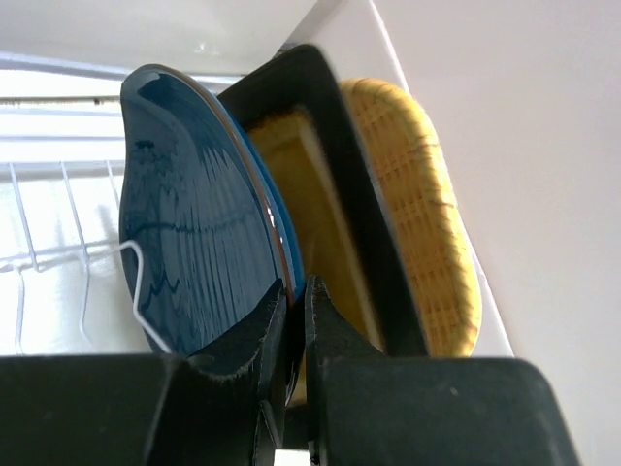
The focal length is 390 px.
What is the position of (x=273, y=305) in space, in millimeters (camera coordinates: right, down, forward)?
(-11, 20, 111)

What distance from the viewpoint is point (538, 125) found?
309mm

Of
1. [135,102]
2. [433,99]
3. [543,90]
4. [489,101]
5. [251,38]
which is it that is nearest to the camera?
[135,102]

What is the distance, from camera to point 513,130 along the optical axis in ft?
1.06

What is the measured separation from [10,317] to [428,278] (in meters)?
0.27

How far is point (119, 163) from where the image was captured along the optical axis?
32.3 cm

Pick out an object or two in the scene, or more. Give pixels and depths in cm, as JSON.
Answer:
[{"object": "round orange plate", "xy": [423, 222], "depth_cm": 21.7}, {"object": "dark blue leaf-shaped plate", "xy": [199, 222], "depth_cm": 17.2}, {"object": "square black-rimmed yellow plate", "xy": [335, 184], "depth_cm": 18.5}]

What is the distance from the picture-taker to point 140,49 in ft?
1.15

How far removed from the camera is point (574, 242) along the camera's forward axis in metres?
0.31

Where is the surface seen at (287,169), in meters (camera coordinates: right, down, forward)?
(-0.013, -0.036, 0.209)

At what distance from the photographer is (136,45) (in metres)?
0.35

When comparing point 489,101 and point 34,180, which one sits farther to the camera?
point 489,101

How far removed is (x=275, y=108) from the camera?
197 millimetres

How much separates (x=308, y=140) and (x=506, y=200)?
0.768 ft

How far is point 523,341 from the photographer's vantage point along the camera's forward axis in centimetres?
36.8

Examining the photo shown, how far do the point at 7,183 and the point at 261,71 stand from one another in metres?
0.21

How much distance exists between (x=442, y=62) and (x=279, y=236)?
303 millimetres

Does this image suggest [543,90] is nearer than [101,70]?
Yes
